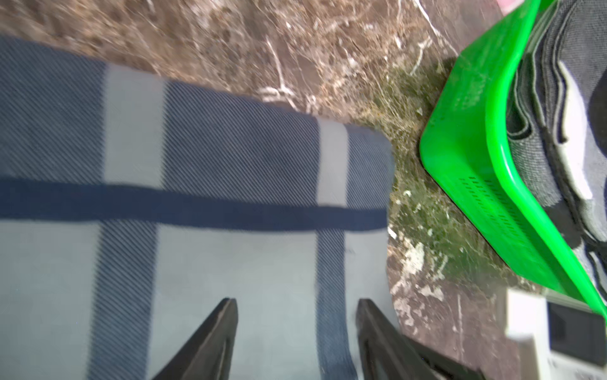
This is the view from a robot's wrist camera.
**Question:** Tell me the end-effector-frame translation to the green basket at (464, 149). Answer in cm. Reply in plain English.
**Answer:** For the tool tip to get to the green basket, move it 16.2 cm right, 2.7 cm up and 13.7 cm forward.

